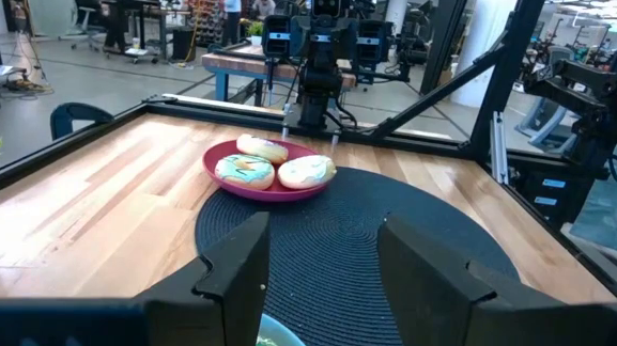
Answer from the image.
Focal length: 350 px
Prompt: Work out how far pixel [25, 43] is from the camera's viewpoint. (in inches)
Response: 174.8 in

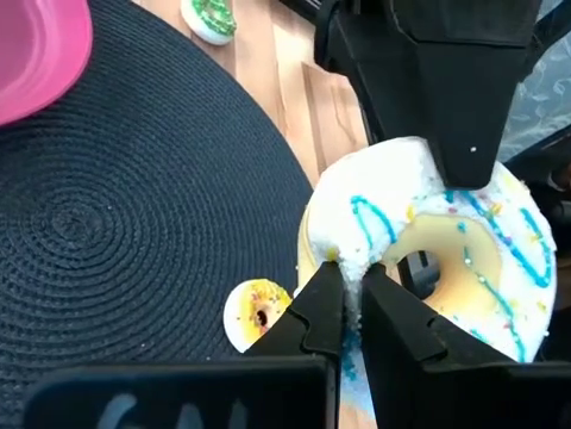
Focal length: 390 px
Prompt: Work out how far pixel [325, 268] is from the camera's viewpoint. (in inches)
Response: 4.0 in

